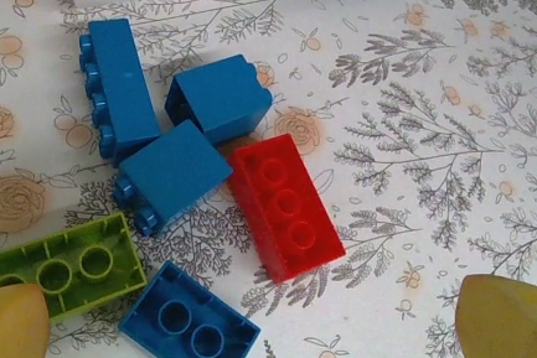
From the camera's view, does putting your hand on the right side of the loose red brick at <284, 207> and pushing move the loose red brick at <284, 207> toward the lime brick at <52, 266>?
yes

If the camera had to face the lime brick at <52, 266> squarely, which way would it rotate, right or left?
left

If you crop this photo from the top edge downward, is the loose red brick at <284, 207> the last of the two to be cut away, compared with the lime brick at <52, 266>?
no

